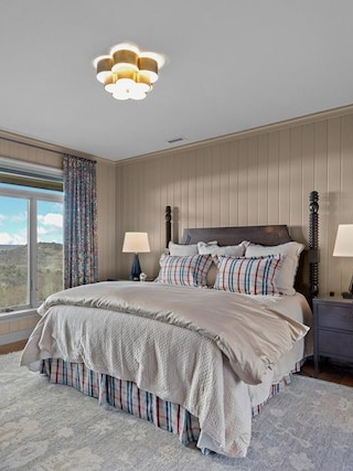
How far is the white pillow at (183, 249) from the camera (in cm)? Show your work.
Edge pixels: (167, 248), (198, 251)
Real size ≈ 38.3 cm
Size in pixels = √((198 - 167)² + (251 - 248)²) = 31 px
Focal length ≈ 340 px
Depth = focal length · real size / size in pixels = 340 · 38.3 / 31 = 420.1 cm
